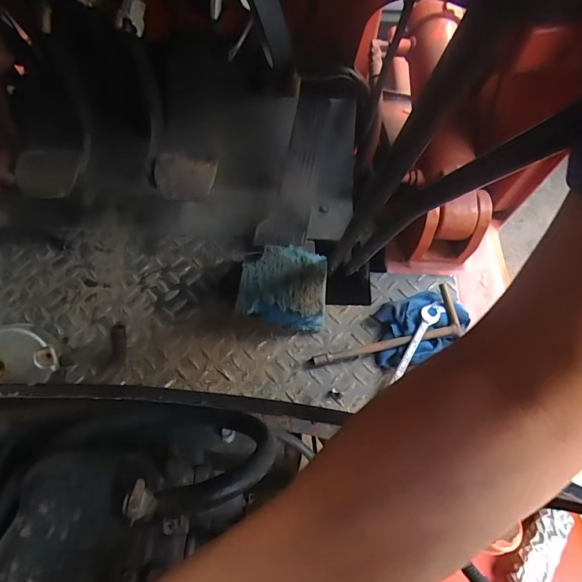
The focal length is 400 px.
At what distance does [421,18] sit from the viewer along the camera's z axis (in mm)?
612

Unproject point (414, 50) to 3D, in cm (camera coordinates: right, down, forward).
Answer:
(19.5, -37.9, 63.2)

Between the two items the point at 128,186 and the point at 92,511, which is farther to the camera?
the point at 128,186

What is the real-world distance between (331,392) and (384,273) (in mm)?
197

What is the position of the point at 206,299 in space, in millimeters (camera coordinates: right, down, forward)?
(-121, 12, 573)

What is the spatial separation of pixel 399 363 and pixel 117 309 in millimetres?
395

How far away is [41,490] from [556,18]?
433 mm

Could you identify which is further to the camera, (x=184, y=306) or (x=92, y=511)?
(x=184, y=306)

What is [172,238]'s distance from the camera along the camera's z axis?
61.0 centimetres

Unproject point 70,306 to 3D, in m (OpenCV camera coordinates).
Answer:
(-0.308, 0.022, 0.555)

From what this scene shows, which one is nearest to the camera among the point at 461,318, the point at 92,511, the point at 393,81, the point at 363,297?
the point at 92,511

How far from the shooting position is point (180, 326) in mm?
553

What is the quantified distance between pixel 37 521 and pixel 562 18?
43.7 centimetres

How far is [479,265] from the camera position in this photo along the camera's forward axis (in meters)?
0.600

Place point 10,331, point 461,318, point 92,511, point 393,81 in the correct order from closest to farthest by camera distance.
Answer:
point 92,511 < point 10,331 < point 461,318 < point 393,81

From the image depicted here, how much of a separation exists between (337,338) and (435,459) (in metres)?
0.357

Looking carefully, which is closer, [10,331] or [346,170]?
[10,331]

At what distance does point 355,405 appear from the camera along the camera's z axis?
525mm

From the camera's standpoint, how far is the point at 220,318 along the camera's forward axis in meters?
0.559

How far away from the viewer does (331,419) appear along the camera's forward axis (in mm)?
286

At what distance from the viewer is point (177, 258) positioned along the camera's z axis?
0.596 meters

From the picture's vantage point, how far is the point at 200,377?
20.75 inches

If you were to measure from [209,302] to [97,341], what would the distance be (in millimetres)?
157
